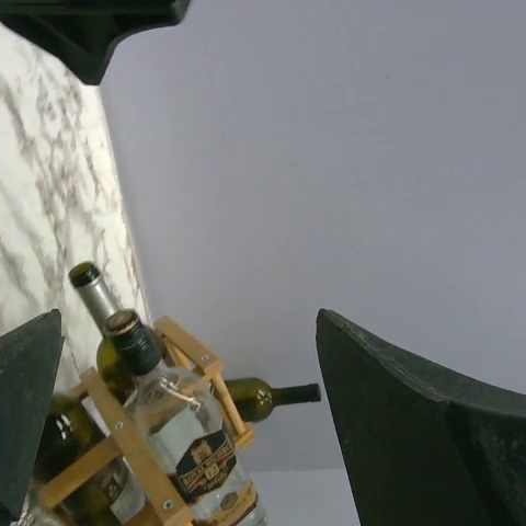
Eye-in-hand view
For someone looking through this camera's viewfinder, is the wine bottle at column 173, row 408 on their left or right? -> left
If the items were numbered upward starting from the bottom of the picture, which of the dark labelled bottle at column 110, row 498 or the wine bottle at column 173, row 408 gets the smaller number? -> the dark labelled bottle
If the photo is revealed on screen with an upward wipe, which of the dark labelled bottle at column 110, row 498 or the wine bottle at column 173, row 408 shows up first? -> the dark labelled bottle
